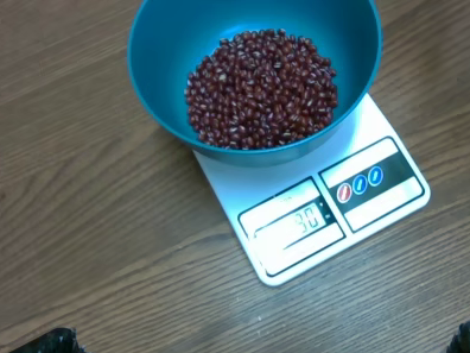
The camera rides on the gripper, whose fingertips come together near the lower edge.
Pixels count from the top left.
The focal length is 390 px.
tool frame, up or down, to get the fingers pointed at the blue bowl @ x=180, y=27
Move the gripper up.
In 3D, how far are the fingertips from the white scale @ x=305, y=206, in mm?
My estimate: 214 mm.
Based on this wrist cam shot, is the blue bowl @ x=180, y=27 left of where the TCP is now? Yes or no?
Yes
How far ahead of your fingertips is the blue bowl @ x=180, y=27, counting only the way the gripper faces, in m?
Around 0.259 m forward.
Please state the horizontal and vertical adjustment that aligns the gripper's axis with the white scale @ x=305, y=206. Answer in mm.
You'd move 29 mm right and 55 mm down.
